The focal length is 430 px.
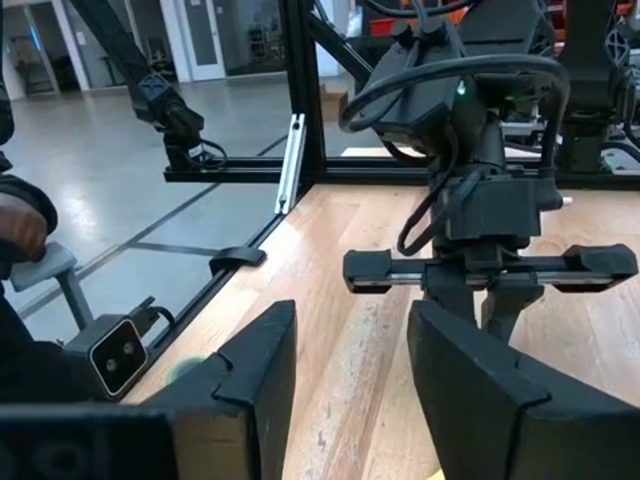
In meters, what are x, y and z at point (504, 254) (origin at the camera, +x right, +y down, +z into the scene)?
(0.115, 0.009, 0.271)

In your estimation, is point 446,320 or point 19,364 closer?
point 446,320

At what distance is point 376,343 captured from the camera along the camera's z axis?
0.34m

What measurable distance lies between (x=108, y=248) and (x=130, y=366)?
97.87 inches

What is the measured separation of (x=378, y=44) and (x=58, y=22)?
13.778ft

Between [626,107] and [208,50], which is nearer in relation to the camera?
[626,107]

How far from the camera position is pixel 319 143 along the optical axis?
64.5 centimetres

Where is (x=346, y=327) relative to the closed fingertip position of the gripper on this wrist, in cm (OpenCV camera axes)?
(1.4, 5.4, 25.4)

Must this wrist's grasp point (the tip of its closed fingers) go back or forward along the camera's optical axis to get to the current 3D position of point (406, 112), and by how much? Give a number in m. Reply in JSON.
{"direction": "forward", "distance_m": 0.143}

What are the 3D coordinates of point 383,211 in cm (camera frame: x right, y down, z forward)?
(8.1, -3.7, 56.0)

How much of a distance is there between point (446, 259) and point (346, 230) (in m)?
0.25

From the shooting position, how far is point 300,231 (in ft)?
1.75

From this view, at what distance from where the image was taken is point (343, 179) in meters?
0.66

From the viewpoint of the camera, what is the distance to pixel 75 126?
5.31 m

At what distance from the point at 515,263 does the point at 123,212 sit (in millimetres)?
3138

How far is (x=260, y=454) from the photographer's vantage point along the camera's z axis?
0.216 ft

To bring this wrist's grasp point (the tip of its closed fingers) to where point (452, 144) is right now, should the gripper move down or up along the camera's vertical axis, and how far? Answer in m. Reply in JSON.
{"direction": "up", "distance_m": 0.079}

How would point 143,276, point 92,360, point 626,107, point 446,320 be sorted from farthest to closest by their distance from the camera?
point 143,276
point 626,107
point 92,360
point 446,320

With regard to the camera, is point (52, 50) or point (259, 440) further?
point (52, 50)

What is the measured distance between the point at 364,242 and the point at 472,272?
0.23m

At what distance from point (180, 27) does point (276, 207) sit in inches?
211.86

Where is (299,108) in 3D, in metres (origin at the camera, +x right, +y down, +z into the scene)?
(-0.030, -0.188, 0.619)

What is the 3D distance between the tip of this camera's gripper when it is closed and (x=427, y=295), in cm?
18.4

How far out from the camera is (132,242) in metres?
2.58

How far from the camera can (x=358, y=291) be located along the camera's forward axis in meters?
0.31

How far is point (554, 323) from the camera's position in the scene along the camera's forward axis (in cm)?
34.2

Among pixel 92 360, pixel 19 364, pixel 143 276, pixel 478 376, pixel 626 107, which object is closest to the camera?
pixel 478 376
